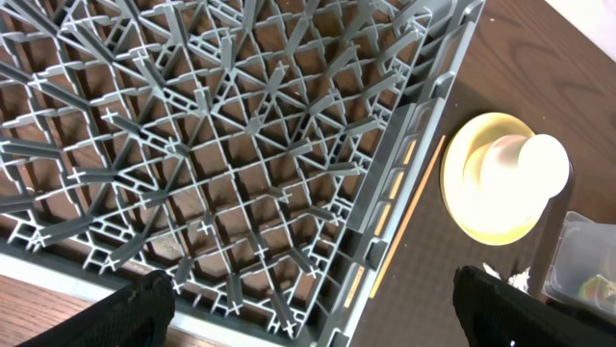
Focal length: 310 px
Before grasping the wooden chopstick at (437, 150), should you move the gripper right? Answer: Yep
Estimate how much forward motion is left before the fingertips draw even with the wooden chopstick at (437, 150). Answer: About 12.9 in
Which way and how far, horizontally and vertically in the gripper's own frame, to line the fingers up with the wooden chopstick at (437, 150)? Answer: 6.9 in right, 3.5 in down
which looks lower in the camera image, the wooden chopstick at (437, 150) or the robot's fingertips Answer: The robot's fingertips
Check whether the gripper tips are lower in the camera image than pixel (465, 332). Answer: Nope
